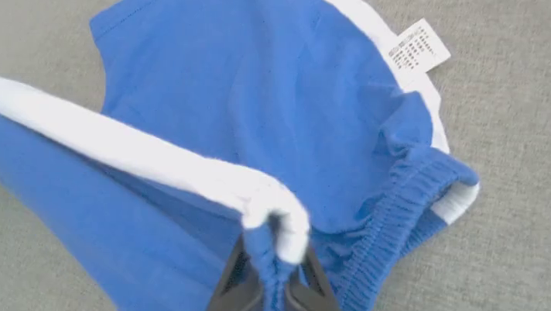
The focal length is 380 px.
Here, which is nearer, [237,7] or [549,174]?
[549,174]

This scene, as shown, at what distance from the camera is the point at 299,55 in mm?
233

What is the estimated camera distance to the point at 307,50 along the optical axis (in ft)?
0.769

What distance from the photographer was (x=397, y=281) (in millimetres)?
168

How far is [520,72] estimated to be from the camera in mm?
194

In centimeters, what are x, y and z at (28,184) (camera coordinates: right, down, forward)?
(-10.4, 1.2, 15.5)

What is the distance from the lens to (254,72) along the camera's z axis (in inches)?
9.36

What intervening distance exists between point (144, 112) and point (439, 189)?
0.192 metres

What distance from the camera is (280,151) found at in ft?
0.661

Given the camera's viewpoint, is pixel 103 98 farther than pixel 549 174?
Yes

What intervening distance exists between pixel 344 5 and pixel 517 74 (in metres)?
0.106

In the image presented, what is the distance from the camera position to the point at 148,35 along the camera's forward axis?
11.80 inches

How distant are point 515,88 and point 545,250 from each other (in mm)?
79

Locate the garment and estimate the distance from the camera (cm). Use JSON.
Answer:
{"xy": [259, 70], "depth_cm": 23.7}

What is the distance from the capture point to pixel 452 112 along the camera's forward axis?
0.642 ft

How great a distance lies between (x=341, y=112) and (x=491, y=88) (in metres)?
0.072

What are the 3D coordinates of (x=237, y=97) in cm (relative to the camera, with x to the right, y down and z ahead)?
(-2.2, -3.3, 22.7)

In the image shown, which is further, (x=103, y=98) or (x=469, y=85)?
(x=103, y=98)
